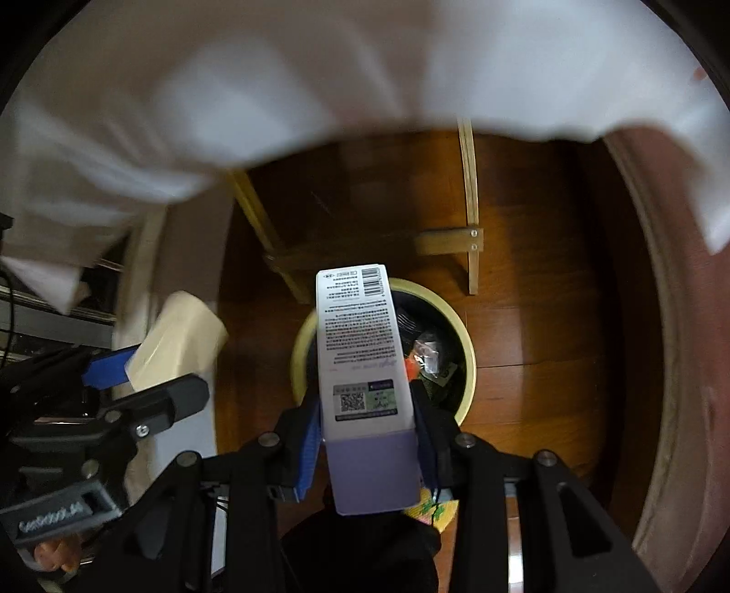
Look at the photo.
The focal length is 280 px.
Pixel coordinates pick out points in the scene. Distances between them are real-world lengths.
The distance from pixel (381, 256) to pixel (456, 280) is 7.3 in.
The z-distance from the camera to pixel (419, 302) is 14.8 in.
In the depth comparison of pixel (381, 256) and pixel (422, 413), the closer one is pixel (422, 413).
